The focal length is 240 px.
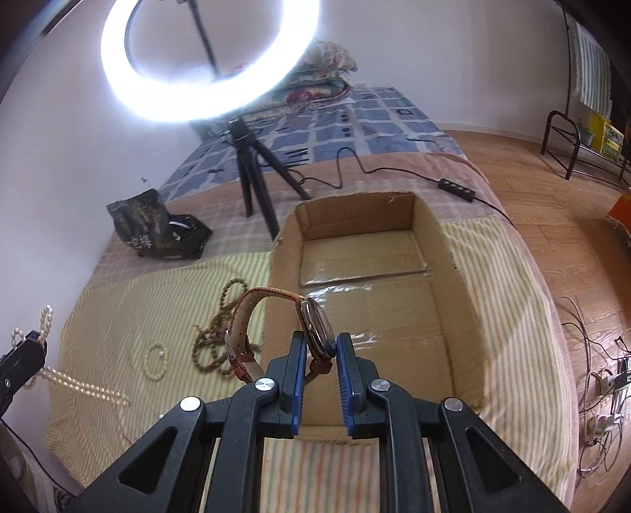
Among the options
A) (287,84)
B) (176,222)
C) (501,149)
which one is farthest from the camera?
(501,149)

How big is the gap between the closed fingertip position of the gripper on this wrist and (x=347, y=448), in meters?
0.14

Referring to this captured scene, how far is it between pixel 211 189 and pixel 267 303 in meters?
0.46

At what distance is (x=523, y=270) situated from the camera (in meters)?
0.24

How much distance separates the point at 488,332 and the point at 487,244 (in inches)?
5.07

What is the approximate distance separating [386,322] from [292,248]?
0.469 feet

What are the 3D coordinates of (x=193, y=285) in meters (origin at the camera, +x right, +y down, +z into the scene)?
(-0.193, 0.018, 0.345)

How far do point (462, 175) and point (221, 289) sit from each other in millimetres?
484

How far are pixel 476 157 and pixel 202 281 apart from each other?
1.41 m

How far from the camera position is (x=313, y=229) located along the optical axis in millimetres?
332

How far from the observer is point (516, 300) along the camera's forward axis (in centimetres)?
21.8

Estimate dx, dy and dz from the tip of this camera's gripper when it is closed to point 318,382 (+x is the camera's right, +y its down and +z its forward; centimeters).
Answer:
(0.0, 6.6, 8.5)

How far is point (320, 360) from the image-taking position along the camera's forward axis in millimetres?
109

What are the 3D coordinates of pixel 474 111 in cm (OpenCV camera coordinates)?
(106.6, -110.2, 110.9)

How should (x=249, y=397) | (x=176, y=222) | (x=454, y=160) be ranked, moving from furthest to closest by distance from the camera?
(x=454, y=160)
(x=176, y=222)
(x=249, y=397)

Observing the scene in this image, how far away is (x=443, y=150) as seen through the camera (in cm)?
48.5

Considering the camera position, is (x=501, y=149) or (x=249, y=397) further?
(x=501, y=149)

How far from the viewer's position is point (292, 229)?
304 mm

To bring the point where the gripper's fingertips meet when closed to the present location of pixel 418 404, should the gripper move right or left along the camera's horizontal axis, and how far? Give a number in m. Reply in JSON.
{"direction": "right", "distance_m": 0.034}

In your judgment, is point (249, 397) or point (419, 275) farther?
point (419, 275)

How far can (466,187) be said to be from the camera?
36.3cm

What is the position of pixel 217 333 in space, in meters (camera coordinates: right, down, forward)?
(-0.126, 0.074, 0.280)

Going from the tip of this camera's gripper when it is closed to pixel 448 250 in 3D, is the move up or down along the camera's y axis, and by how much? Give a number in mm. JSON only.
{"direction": "up", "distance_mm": 60}

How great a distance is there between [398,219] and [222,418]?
308 mm

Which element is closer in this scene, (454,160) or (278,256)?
(278,256)

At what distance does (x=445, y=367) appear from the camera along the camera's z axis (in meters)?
0.20

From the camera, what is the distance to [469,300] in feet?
0.58
